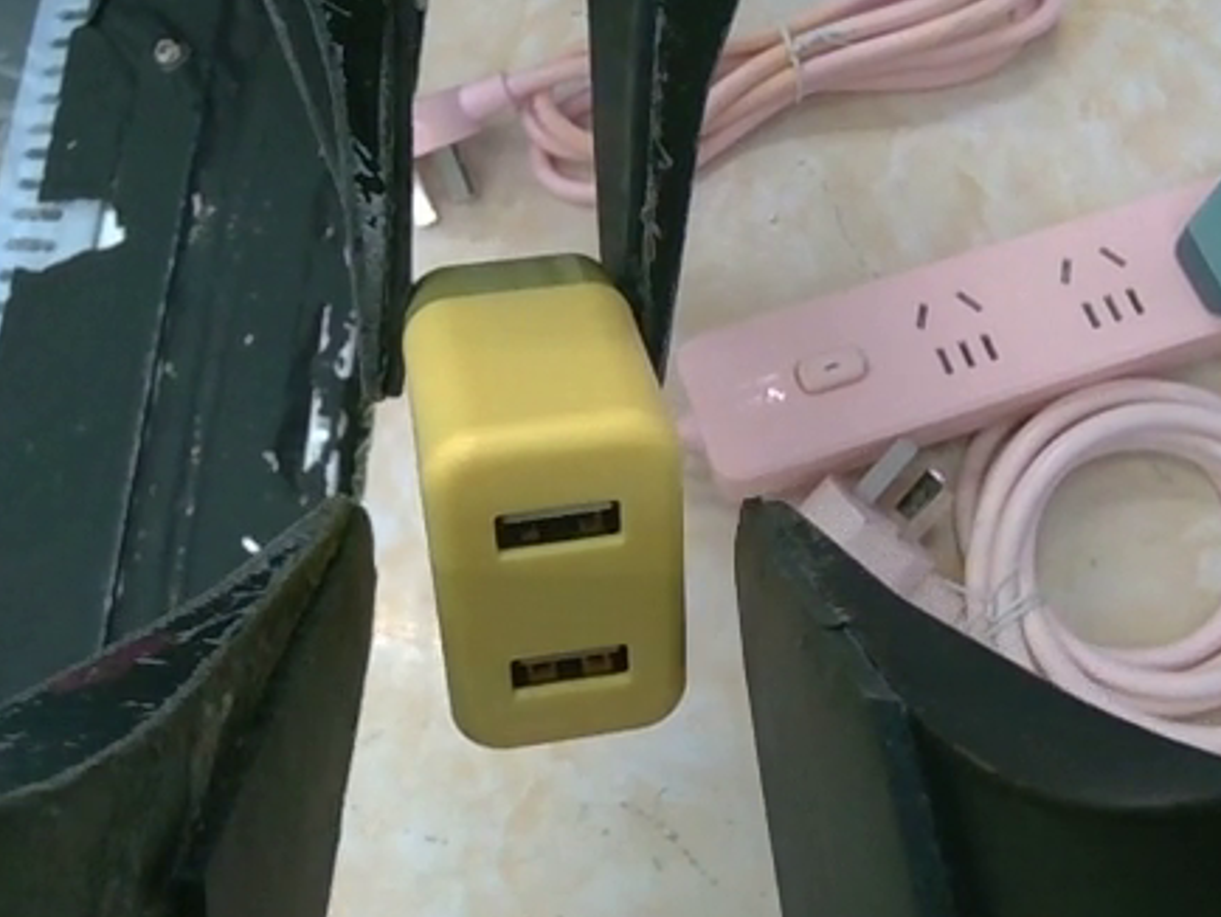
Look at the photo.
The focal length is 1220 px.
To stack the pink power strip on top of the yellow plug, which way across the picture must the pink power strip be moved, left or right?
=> left
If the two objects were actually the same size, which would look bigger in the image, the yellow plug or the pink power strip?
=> the yellow plug
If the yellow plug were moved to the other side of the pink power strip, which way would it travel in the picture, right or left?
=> right
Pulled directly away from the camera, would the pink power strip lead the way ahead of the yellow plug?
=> yes
